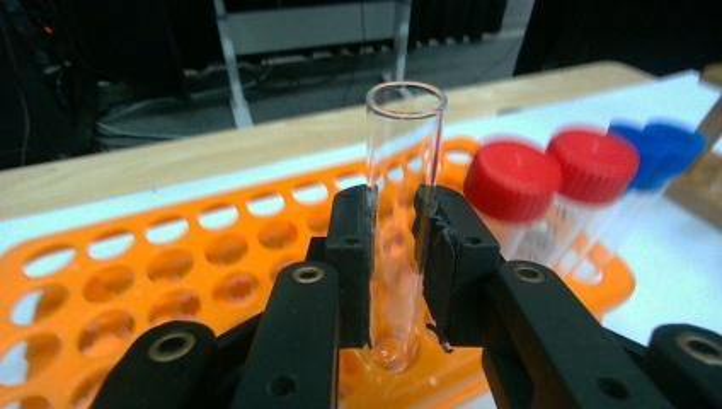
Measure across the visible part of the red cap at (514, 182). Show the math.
True size ≈ 1.9 cm
Opposite edges: (472, 161), (551, 201)
Size in the image = √((551 - 472)² + (201 - 161)²) = 89 px
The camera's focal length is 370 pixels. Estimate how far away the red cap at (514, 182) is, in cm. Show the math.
Depth = focal length × true size / size in the image = 370 × 1.9 / 89 = 7.9 cm
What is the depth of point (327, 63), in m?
2.011
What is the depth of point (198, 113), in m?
1.598
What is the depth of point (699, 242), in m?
0.234
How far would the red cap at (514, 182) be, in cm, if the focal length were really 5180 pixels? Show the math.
Depth = focal length × true size / size in the image = 5180 × 1.9 / 89 = 110.6 cm
